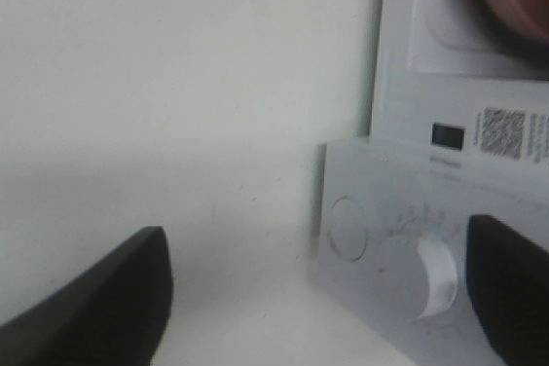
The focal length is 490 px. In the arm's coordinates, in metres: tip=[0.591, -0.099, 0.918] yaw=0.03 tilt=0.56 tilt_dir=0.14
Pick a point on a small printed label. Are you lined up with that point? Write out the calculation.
Small printed label: at (546, 136)
Spot straight below the gripper: (138, 107)
Error right in the image ≈ 0.112 m
Error up in the image ≈ 0.009 m (as if seen from straight overhead; perspective puts the point's pixel below the landing spot)
Image right, in the arm's axes = (cos(yaw), sin(yaw)) = (cos(0.03), sin(0.03)) = (1.000, 0.030)
Image up, in the arm's axes = (-sin(yaw), cos(yaw)) = (-0.030, 1.000)
Move = error right · image right + error up · image up = 0.112 · (1.000, 0.030) + 0.009 · (-0.030, 1.000) = (0.112, 0.012) m
New position = tip + move = (0.591, -0.099) + (0.112, 0.012) = (0.703, -0.087) m
Length of the move = √(0.112² + 0.012²) = 0.113 m
Lined up (within 0.02 m)? 0.113 ≥ 0.02, so no
